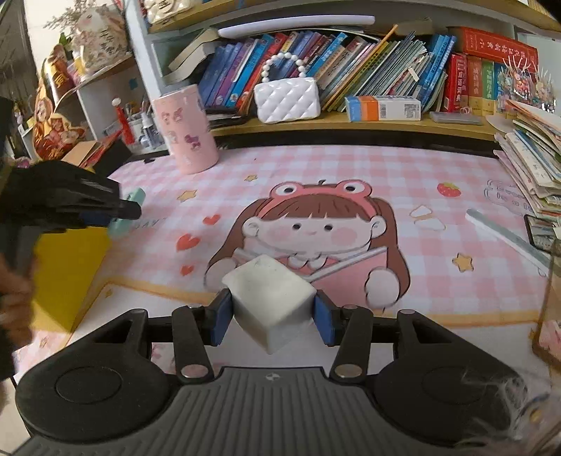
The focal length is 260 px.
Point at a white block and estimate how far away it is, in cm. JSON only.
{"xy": [270, 298], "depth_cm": 12.7}
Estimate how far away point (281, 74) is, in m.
0.47
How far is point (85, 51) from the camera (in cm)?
40.2
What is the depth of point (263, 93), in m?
0.47
